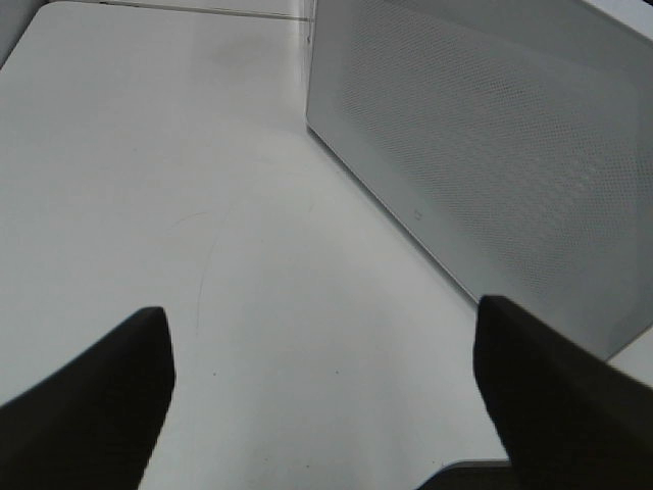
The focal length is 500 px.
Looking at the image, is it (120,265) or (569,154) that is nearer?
(569,154)

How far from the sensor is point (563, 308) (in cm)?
32.6

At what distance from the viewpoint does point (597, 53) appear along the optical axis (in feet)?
0.805

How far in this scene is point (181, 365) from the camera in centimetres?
36.5

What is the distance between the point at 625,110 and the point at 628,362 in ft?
0.787

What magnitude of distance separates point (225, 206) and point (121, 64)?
257 mm

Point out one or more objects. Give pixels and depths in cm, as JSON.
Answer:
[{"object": "dotted white microwave panel", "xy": [491, 153], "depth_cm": 32.7}, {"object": "white table", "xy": [203, 203], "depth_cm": 46.5}]

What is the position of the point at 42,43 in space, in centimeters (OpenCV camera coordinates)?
(-33.7, -21.4, 60.7)

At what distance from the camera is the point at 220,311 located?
0.396 meters

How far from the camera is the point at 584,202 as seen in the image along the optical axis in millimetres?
283

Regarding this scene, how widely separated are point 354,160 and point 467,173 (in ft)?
0.491

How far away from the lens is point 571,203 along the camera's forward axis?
0.950 feet

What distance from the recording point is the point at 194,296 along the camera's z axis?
40.3 cm

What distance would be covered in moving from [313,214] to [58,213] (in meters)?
0.224

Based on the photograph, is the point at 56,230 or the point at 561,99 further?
the point at 56,230

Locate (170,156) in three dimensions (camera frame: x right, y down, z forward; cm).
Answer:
(-15.2, -6.5, 50.1)

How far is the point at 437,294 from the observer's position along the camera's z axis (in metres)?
0.420

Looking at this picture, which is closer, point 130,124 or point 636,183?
point 636,183
